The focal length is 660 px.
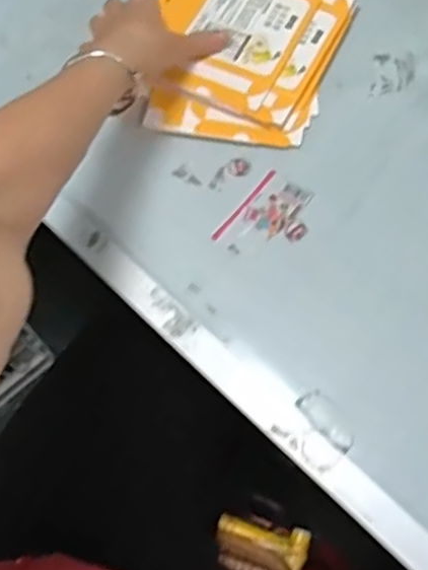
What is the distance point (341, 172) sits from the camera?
1.761 feet

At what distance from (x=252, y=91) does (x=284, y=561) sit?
40.0 centimetres

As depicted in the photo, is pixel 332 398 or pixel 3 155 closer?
pixel 3 155

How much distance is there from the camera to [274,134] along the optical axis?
54.9cm

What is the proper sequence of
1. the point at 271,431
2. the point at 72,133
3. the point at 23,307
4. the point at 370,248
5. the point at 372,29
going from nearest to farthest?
the point at 23,307 < the point at 72,133 < the point at 271,431 < the point at 370,248 < the point at 372,29

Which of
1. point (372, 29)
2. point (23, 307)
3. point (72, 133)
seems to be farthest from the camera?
point (372, 29)

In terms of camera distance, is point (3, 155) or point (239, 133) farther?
point (239, 133)

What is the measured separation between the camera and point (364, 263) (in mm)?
508

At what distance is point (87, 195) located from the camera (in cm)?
54.4

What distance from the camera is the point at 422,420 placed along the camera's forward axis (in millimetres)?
456

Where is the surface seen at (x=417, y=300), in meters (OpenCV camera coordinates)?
(0.153, 0.011, 0.491)

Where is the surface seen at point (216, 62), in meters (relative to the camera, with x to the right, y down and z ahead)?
(0.002, -0.195, 0.564)

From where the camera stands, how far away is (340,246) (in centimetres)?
51.4

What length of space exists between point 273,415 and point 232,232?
14.7cm

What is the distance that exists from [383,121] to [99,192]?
0.249m

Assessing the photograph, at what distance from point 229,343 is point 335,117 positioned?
0.718ft

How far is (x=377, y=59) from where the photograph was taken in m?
0.573

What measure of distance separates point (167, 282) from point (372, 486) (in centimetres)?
20.7

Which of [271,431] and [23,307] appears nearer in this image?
[23,307]

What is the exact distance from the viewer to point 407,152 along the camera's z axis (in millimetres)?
535

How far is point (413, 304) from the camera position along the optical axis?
1.609 feet

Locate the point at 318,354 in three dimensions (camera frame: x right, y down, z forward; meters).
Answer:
(0.077, 0.050, 0.485)

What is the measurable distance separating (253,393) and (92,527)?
187mm
